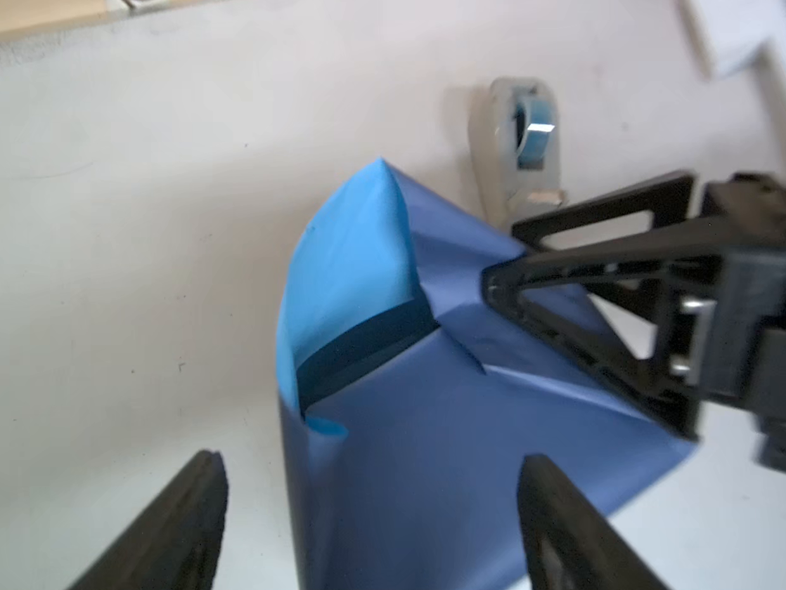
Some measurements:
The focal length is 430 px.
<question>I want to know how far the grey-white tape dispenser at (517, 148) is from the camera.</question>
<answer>32.5 cm</answer>
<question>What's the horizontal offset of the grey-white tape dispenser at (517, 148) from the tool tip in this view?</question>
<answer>11.0 cm to the right</answer>
